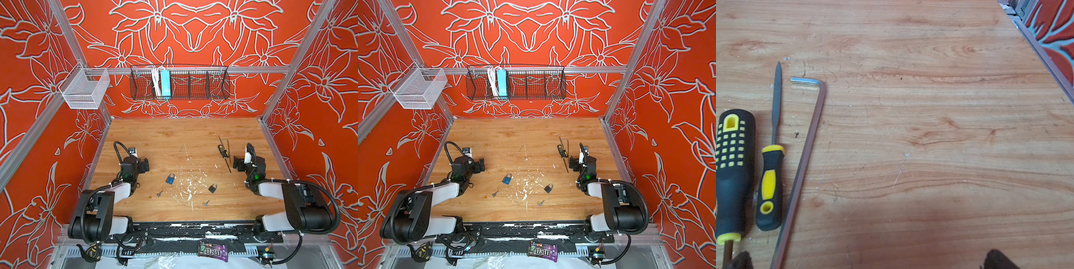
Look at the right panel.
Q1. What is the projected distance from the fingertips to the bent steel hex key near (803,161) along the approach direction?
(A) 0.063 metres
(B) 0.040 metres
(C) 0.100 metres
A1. C

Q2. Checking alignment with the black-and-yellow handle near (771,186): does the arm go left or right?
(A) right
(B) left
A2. B

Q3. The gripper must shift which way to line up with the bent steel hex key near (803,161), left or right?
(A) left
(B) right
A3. A

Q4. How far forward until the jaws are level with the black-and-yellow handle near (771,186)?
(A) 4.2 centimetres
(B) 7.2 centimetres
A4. B

